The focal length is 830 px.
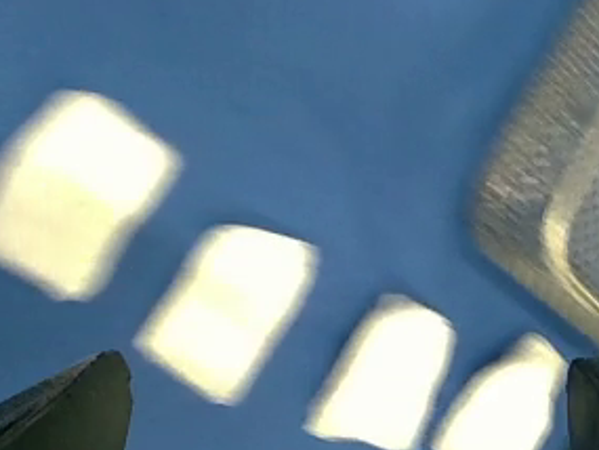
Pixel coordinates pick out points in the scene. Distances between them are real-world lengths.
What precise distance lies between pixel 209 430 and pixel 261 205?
0.096 meters

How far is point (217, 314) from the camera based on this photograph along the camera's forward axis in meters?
0.338

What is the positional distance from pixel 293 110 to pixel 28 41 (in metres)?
0.103

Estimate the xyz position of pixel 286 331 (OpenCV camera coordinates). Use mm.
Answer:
(-5, 46, 356)

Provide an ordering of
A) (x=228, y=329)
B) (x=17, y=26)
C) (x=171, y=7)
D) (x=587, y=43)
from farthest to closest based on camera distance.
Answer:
(x=587, y=43) > (x=228, y=329) > (x=171, y=7) > (x=17, y=26)

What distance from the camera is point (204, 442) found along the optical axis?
34.7 cm

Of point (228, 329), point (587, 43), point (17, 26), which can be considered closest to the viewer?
point (17, 26)

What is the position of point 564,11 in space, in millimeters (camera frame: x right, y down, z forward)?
(129, -103, 397)

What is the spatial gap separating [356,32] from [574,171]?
10.7 cm

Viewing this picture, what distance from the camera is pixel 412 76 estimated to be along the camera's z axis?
36.5 centimetres

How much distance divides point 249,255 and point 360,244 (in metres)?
0.055

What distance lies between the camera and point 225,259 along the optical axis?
33.5 cm

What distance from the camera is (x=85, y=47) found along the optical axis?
0.996 feet

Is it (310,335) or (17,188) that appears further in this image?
(310,335)

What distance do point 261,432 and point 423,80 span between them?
6.68 inches

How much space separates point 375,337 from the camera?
36.0cm

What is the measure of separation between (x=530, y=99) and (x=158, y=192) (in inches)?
7.05

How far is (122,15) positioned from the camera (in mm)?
308

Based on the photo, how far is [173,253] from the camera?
329mm

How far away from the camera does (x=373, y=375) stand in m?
0.364

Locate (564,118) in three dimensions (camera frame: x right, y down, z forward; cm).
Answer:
(11.3, -4.5, 34.7)

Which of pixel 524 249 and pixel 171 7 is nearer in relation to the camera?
pixel 171 7
